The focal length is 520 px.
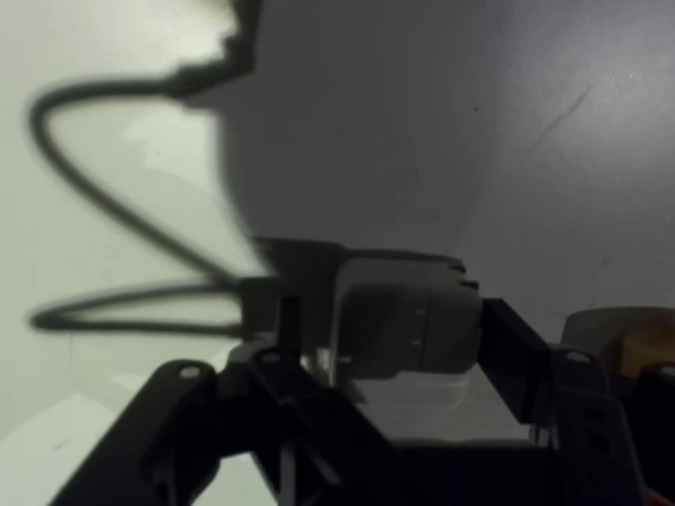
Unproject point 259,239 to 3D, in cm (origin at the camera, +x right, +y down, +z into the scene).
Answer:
(-2.8, -0.5, 18.1)

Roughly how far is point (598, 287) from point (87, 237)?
0.184m

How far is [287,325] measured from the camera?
14.1 centimetres

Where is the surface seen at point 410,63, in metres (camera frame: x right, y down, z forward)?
(0.022, -0.058, 0.161)

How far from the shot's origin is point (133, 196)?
173mm

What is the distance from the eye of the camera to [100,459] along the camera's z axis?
0.086 meters

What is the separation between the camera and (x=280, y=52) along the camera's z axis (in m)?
0.158

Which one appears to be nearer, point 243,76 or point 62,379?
point 243,76

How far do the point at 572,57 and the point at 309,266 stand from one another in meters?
0.106

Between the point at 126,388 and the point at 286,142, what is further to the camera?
the point at 126,388

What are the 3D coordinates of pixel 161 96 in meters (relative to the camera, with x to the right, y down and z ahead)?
(-0.056, -0.050, 0.161)

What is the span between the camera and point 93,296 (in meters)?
0.187

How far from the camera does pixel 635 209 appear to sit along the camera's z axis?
0.182 m

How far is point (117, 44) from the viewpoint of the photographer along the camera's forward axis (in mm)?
155

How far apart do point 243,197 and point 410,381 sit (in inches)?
3.28

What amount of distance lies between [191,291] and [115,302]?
0.030m

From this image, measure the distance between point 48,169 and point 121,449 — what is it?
11.8 centimetres

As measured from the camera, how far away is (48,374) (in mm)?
200

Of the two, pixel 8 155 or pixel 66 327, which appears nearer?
pixel 8 155

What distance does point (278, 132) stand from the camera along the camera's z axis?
0.549 ft
